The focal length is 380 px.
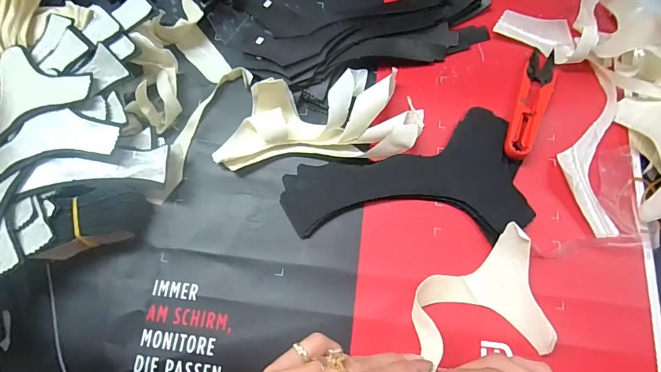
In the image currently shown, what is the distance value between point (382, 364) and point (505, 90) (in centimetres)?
25.7

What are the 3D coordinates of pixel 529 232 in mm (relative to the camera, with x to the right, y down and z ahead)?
(164, 38, 311)

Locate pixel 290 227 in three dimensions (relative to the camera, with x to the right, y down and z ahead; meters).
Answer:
(-0.033, 0.034, 0.310)

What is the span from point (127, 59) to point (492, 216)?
1.060 ft

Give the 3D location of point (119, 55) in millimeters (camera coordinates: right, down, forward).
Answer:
(-171, -106, 307)

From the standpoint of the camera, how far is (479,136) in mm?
324

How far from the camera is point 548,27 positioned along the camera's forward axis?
0.350m

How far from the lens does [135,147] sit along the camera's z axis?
0.301 meters

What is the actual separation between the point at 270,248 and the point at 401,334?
121 millimetres

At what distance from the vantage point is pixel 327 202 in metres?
0.309

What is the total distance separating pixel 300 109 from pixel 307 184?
73 mm

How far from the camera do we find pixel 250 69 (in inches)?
13.30

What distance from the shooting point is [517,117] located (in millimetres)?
323

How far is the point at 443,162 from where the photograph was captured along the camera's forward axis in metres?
0.320

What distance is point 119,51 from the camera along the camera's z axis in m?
0.307

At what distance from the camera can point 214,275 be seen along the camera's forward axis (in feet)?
0.999

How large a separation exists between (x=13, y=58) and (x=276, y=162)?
0.781 feet

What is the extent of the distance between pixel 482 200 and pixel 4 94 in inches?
15.58

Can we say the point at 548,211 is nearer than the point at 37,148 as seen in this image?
No
